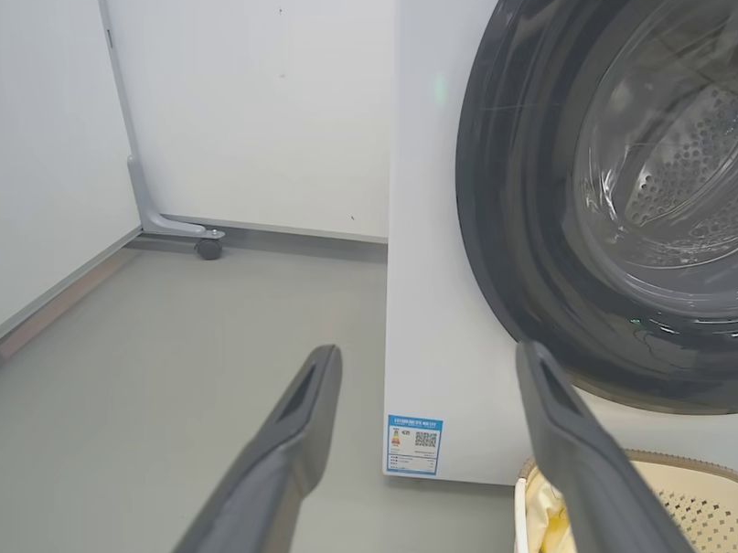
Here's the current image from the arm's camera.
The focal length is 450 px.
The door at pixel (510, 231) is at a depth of 31 cm.
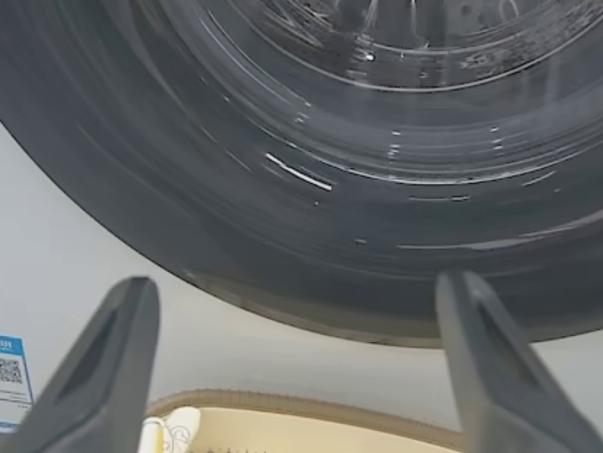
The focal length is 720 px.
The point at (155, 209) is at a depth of 30 cm.
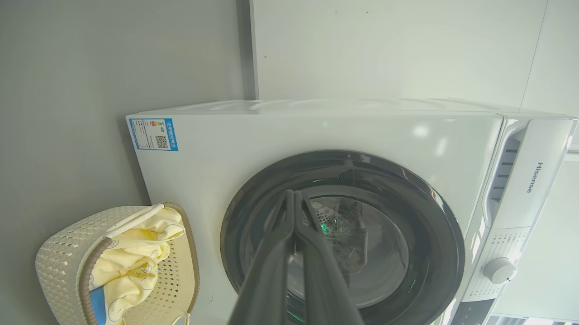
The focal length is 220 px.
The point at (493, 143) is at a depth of 25 cm.
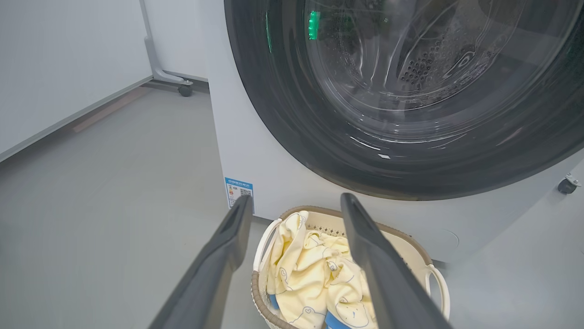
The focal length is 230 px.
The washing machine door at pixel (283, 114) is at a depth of 27 cm.
